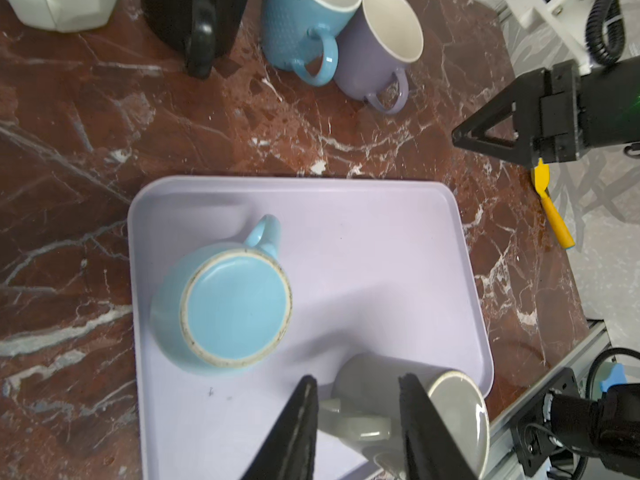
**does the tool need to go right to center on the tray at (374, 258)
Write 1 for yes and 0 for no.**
1

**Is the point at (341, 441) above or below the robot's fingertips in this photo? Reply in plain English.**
In the photo, the point at (341, 441) is below the robot's fingertips.

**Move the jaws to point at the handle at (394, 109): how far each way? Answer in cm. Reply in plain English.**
Shift it 4.6 centimeters right and 4.2 centimeters up.

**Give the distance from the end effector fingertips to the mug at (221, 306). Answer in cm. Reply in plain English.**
9.2 centimeters away.

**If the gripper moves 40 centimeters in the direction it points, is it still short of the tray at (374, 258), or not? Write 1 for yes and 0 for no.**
0

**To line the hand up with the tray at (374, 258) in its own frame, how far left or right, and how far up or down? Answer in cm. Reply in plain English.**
Go 2.1 centimeters right and 10.2 centimeters down.

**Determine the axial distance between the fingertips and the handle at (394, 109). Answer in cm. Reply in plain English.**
Roughly 30.1 centimeters.

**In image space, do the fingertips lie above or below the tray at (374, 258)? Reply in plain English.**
The fingertips appear below the tray at (374, 258) in the picture.

